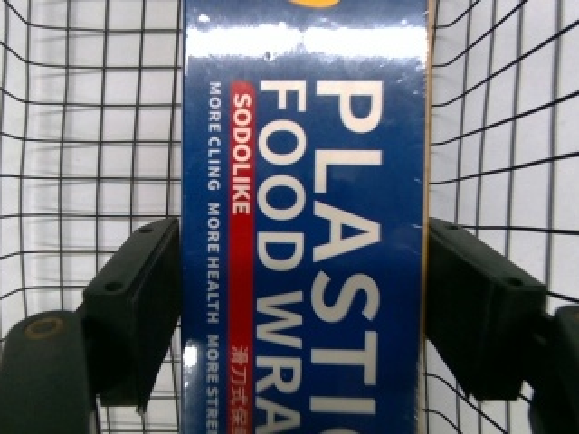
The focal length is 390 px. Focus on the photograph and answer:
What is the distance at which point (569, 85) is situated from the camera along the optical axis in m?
0.141

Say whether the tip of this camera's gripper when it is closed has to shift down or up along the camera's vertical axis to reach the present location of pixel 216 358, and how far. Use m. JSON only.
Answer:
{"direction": "down", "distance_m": 0.020}

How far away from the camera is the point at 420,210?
73 mm

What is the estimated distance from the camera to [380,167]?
0.237 ft

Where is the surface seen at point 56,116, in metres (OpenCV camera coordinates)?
(-0.085, -0.037, 0.138)

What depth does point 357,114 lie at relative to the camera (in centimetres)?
7.2

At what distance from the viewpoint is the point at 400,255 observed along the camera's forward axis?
7.3 cm

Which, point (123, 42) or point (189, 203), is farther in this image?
point (123, 42)

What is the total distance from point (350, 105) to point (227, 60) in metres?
0.024

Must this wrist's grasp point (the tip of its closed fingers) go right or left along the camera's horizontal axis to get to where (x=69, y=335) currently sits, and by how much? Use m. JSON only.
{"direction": "left", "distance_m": 0.033}

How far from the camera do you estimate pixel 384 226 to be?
73mm

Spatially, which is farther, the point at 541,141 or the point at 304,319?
the point at 541,141

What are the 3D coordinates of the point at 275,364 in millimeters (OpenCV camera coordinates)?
(-3, 27, 73)

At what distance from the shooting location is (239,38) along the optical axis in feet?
0.235

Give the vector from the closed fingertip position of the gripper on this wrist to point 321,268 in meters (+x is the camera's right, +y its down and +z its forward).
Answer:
(0.005, 0.003, -0.040)

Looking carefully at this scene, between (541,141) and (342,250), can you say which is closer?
(342,250)

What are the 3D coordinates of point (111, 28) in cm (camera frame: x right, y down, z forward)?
(-6.4, -6.8, 13.7)

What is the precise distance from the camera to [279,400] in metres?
0.073

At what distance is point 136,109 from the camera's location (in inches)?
5.43

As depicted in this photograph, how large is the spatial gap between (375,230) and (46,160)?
0.126m

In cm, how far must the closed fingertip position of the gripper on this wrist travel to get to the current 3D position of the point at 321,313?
4.2

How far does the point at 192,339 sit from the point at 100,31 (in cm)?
12.1
